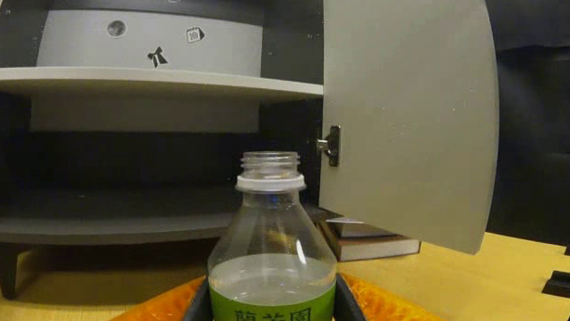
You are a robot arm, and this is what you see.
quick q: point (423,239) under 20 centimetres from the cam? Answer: no
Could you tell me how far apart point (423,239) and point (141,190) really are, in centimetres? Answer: It's about 45 centimetres.
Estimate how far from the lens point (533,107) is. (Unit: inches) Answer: 35 inches or so.
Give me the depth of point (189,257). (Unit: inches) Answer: About 19 inches.
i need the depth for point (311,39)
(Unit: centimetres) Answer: It's 45 centimetres away.
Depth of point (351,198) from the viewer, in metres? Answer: Somewhere near 0.37 metres.
